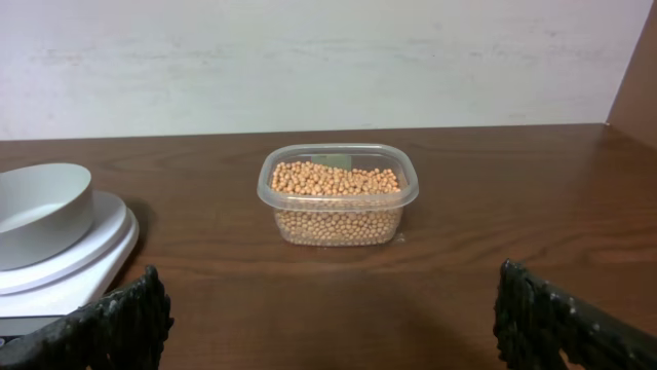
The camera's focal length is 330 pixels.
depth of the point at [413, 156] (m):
0.529
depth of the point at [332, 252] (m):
0.345
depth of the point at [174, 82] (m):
0.560
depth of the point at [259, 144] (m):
0.573
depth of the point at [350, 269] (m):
0.324
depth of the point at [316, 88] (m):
0.580
